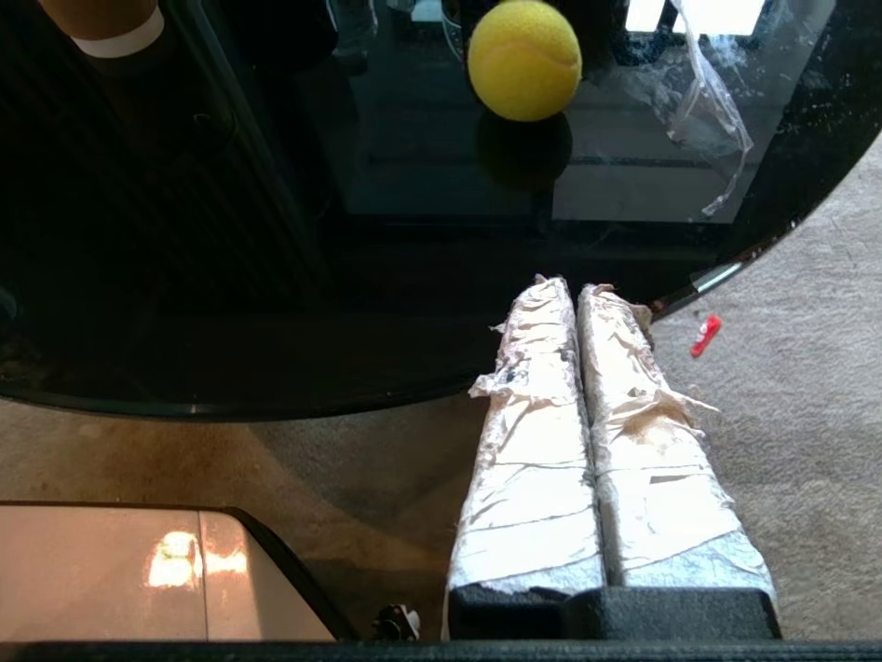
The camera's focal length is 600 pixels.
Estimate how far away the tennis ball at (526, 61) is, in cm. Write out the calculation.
Actual size ≈ 6.5 cm
Edges: (467, 61), (582, 61)
Apparent size = 582 − 467 = 115 px
Distance = focal length × actual size / apparent size = 600 × 6.5 / 115 = 33.9 cm
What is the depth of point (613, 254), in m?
0.326
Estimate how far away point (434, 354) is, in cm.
29.7
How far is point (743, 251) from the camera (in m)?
0.329
